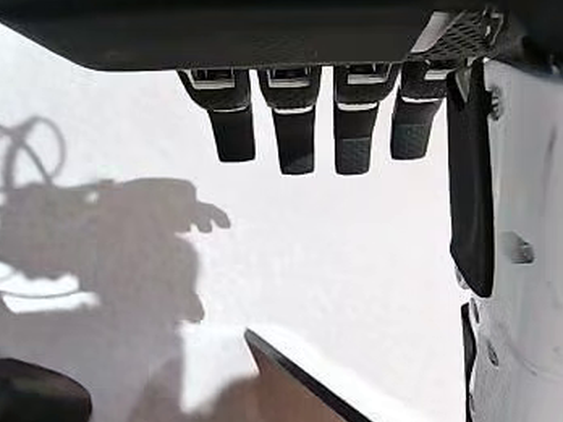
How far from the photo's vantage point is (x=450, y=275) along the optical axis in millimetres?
668

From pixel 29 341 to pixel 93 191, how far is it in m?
0.148

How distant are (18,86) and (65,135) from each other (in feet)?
0.203

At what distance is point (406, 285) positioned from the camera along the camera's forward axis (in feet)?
2.105

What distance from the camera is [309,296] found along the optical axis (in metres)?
0.591

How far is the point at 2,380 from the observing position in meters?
0.440

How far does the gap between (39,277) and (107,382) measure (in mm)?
115

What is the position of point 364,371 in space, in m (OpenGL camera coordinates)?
(0.097, -0.186, -0.600)

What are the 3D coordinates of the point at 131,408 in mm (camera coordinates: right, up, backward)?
(-140, -186, -504)

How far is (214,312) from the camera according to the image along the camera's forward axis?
1.800 feet

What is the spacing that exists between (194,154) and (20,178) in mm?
166

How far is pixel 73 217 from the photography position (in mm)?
516

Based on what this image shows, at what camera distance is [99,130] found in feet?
1.772

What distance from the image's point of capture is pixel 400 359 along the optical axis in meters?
0.620

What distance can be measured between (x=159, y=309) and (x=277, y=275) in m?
0.130

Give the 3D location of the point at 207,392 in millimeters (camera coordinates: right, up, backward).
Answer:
(-73, -182, -532)

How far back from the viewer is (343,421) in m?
0.314

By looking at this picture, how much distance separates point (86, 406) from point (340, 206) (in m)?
0.336
